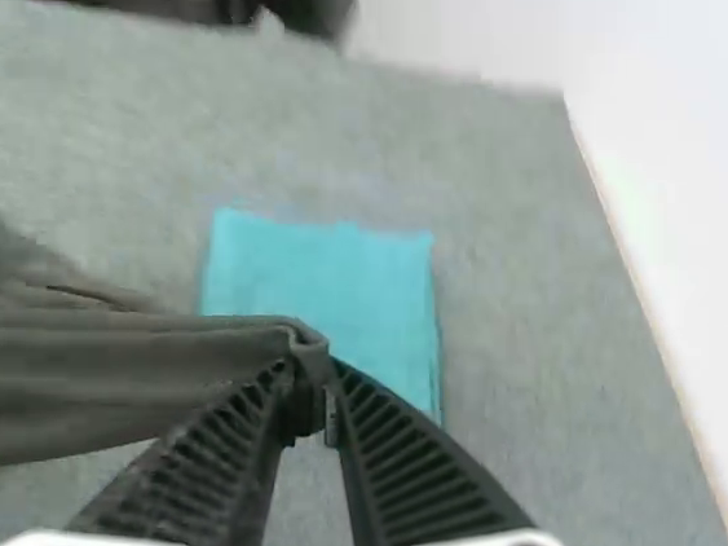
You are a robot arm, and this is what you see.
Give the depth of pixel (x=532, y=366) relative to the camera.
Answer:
approx. 44.4cm
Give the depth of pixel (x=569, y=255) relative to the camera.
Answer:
approx. 50.7cm
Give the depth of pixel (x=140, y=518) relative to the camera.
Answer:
approx. 8.3cm
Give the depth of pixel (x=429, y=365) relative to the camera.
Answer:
approx. 41.6cm
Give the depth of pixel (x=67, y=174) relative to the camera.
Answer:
approx. 39.7cm
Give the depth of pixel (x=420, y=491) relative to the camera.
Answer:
approx. 9.3cm
